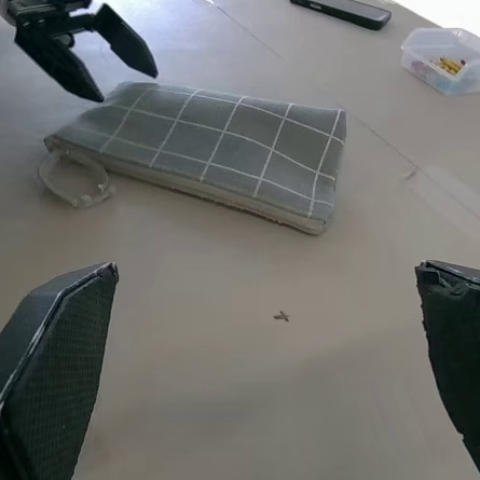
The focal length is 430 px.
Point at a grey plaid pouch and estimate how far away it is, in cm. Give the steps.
Pixel: (257, 155)
Endpoints: (65, 126), (336, 173)
Size in the image = √((336 − 65)² + (173 − 126)²) = 275 px
True size ≈ 22.2 cm
Depth = focal length × true size ÷ size in the image = 430 × 22.2 ÷ 275 = 34.7 cm
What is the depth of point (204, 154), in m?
0.330
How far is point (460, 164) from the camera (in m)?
0.410
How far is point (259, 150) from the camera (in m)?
0.337
